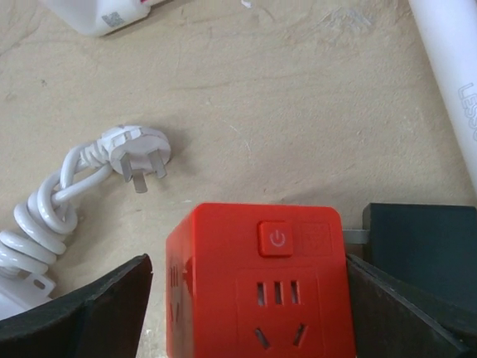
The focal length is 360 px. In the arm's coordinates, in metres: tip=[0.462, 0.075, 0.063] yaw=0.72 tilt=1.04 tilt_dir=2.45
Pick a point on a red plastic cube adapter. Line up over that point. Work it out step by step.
Red plastic cube adapter: at (261, 307)
Spot straight below the gripper: (245, 267)
Offset right in the image ≈ 0.013 m
Offset up in the image ≈ -0.014 m
Image right, in the arm's axes = (cos(yaw), sin(yaw)) = (cos(0.72), sin(0.72)) = (0.752, 0.659)
Image up, in the arm's axes = (-sin(yaw), cos(yaw)) = (-0.659, 0.752)
Move = offset right × image right + offset up × image up = 0.013 × (0.752, 0.659) + (-0.014) × (-0.659, 0.752) = (0.019, -0.002) m
Target = tip + move = (0.462, 0.075) + (0.019, -0.002) = (0.481, 0.073) m
Length of the move = √(0.019² + (-0.002)²) = 0.019 m
Lined up before moving (within 0.02 m)? 0.019 < 0.02, so yes
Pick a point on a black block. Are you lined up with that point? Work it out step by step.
Black block: at (422, 249)
Spot straight below the gripper: (245, 267)
Offset right in the image ≈ 0.072 m
Offset up in the image ≈ 0.008 m
Image right, in the arm's axes = (cos(yaw), sin(yaw)) = (cos(0.72), sin(0.72)) = (0.752, 0.659)
Image up, in the arm's axes = (-sin(yaw), cos(yaw)) = (-0.659, 0.752)
Move = offset right × image right + offset up × image up = 0.072 × (0.752, 0.659) + 0.008 × (-0.659, 0.752) = (0.049, 0.053) m
Target = tip + move = (0.462, 0.075) + (0.049, 0.053) = (0.511, 0.128) m
Length of the move = √(0.049² + 0.053²) = 0.072 m
Lined up (within 0.02 m)? 0.072 ≥ 0.02, so no
